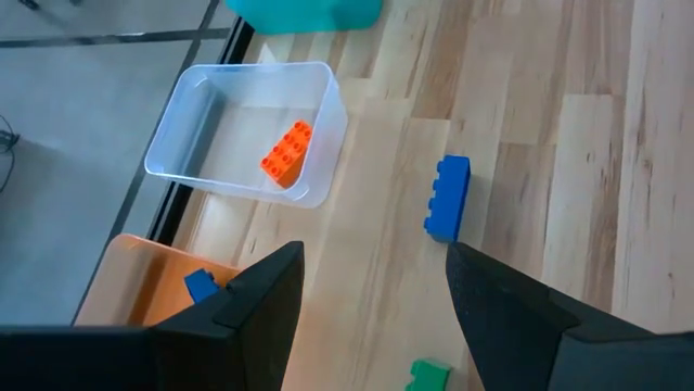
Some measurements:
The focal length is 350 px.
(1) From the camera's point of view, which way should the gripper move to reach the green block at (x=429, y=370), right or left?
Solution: right
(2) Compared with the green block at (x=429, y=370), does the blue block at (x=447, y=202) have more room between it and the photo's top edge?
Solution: no
